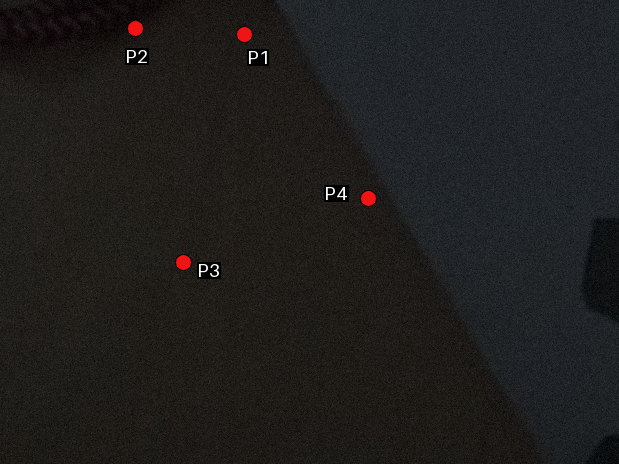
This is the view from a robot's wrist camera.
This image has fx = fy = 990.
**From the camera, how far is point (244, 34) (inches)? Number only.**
5.9

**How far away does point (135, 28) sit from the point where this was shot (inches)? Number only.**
6.2

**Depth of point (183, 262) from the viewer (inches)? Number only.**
5.6

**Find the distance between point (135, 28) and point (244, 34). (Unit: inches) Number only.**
0.6

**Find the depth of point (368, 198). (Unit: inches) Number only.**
5.4

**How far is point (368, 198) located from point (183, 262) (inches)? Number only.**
1.0

